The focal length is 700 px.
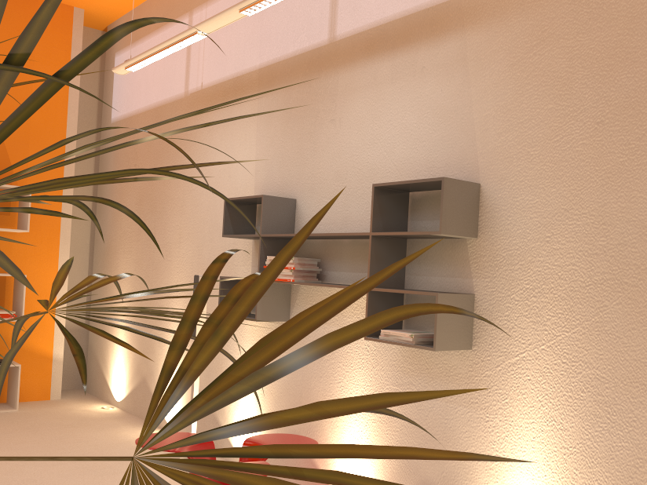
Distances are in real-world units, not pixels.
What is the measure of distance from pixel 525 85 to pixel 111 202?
2180mm

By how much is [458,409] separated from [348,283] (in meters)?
1.04

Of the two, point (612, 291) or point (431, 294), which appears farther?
point (431, 294)

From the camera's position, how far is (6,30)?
6582 millimetres

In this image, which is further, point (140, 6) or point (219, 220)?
point (140, 6)

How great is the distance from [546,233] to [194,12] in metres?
3.97

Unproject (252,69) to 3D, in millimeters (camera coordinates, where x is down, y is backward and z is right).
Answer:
(-1239, -5040, -508)

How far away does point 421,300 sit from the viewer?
3.55 m

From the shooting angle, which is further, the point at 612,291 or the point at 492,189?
the point at 492,189

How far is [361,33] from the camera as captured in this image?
409 cm

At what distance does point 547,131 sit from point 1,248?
5.32m

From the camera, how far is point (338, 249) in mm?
4120

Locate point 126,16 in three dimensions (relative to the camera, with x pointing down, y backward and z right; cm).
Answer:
(-225, -704, -195)

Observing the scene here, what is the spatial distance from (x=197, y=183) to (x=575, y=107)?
2.06 m

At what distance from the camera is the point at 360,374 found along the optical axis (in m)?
3.88

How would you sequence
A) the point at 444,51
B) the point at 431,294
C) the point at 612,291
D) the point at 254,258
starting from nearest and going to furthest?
the point at 612,291 < the point at 431,294 < the point at 444,51 < the point at 254,258

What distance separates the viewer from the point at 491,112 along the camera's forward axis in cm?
327

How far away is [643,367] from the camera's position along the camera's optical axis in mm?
2599

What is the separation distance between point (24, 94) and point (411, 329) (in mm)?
4854

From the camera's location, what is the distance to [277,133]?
4.72 meters

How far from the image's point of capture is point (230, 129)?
206 inches

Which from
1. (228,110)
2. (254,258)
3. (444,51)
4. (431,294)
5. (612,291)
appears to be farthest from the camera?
(228,110)

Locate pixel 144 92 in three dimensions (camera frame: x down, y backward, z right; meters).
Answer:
(-1.39, -6.56, -1.66)
